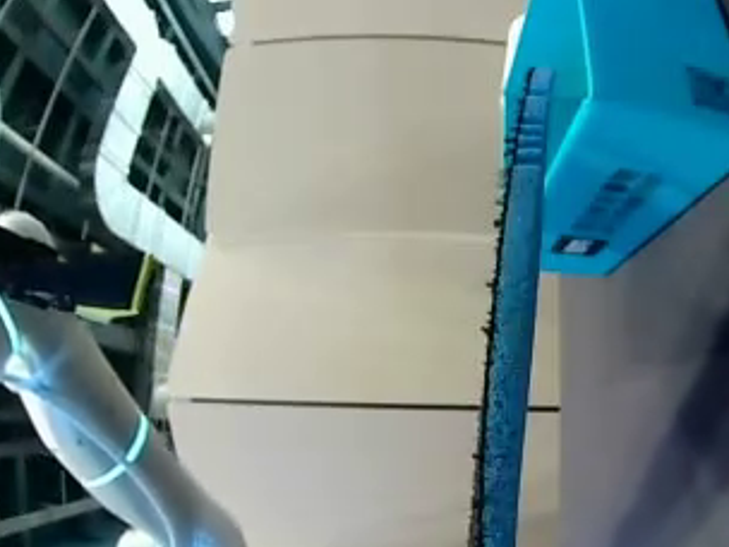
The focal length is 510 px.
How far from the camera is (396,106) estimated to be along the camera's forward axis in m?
1.846

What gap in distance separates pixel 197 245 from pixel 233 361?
5626 millimetres

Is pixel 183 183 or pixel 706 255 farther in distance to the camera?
pixel 183 183

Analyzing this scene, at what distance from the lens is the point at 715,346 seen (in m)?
0.336

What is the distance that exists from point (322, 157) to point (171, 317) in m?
5.391

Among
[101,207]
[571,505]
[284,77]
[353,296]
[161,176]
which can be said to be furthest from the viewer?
[161,176]

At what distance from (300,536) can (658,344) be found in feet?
5.181

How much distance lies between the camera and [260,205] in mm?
1908

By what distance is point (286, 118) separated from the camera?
188.9cm

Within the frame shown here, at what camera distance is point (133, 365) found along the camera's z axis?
20.087ft

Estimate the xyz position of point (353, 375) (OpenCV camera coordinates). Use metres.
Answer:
(-0.038, 0.323, 1.604)

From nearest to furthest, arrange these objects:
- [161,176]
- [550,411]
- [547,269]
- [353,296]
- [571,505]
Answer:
[547,269] < [571,505] < [550,411] < [353,296] < [161,176]

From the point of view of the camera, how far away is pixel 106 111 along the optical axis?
4.876 m

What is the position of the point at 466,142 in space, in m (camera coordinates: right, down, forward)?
(0.354, -0.496, 1.827)

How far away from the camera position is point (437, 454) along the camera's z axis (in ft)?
5.072

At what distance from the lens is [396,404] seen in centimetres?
154.5

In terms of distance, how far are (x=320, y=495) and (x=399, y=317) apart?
66.4 centimetres

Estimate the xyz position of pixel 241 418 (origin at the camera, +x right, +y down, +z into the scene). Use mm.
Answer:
(-425, 454, 1602)

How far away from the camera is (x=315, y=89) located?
1.877m

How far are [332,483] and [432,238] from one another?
94.3 centimetres

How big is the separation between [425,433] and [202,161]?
246.89 inches

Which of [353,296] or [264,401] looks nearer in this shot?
[264,401]

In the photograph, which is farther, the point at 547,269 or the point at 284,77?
the point at 284,77
